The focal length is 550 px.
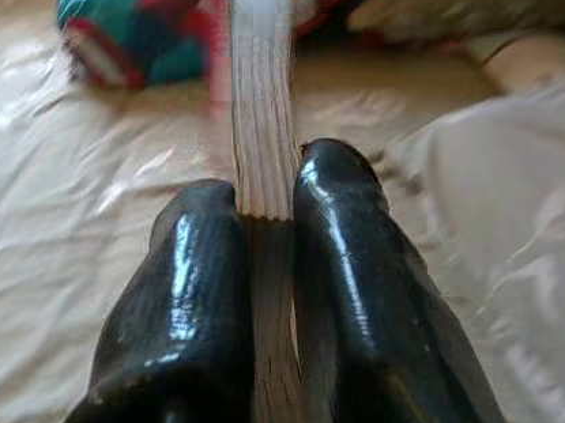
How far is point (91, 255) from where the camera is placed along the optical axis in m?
0.60

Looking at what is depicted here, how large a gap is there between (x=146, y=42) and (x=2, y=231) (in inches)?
14.36

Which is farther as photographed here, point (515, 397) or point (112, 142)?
point (112, 142)

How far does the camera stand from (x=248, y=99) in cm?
9.2

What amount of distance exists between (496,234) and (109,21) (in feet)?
2.05

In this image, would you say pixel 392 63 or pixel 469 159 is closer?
pixel 469 159

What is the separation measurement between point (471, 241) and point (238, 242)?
1.621 feet

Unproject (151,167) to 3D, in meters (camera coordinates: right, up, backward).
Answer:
(-0.176, 0.057, -0.718)

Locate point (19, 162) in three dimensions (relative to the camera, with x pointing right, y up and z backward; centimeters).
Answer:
(-36.8, 6.8, -74.0)

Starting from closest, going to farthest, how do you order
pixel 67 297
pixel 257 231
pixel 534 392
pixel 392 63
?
pixel 257 231 → pixel 534 392 → pixel 67 297 → pixel 392 63

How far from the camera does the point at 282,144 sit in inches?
3.53

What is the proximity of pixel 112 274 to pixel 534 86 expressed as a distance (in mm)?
632

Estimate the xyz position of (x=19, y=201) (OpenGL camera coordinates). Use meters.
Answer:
(-0.336, 0.012, -0.672)

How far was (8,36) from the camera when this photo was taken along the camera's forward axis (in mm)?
1064

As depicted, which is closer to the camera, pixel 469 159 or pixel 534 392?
pixel 534 392

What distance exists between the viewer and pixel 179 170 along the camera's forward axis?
71.3 centimetres

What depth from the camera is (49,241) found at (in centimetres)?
61.5

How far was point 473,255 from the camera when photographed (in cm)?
52.1

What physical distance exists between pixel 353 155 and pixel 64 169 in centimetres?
70.8

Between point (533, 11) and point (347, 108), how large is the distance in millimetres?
354

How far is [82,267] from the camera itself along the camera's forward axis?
22.91 inches

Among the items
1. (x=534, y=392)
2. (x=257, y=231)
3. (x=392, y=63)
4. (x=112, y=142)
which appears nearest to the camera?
(x=257, y=231)

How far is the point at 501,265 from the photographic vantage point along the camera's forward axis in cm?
48.4
